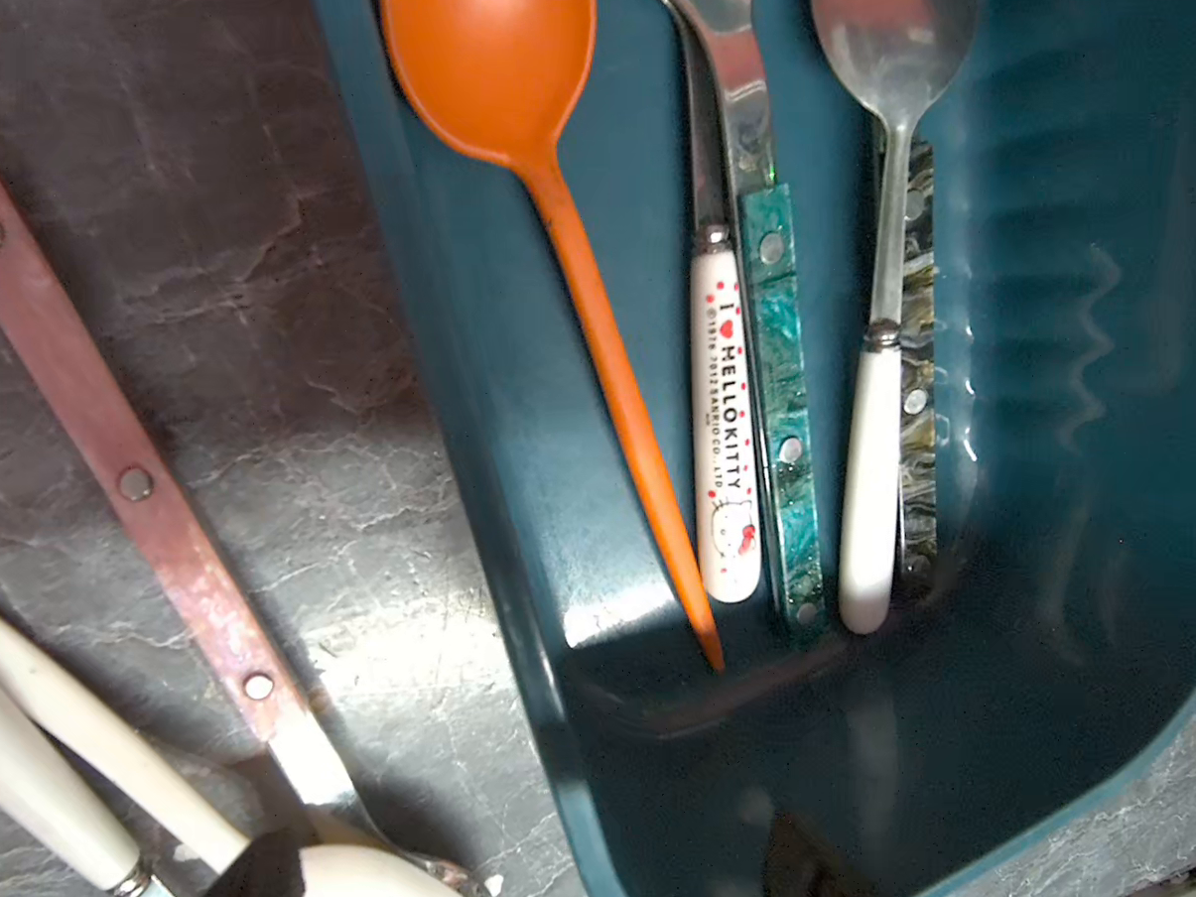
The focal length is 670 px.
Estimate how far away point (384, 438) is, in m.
0.15
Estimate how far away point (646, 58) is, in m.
0.14
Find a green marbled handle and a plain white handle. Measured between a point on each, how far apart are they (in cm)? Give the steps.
Green marbled handle: at (793, 545), depth: about 17.5 cm
Plain white handle: at (872, 487), depth: about 17.4 cm
Gap in the image plane: about 2.5 cm
Depth gap = 17.5 - 17.4 = 0.1 cm
Straight-line distance = sqrt(gap in the image plane^2 + depth gap^2) = sqrt(2.5^2 + 0.1^2) = 2.5 cm
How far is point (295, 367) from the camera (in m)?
0.14
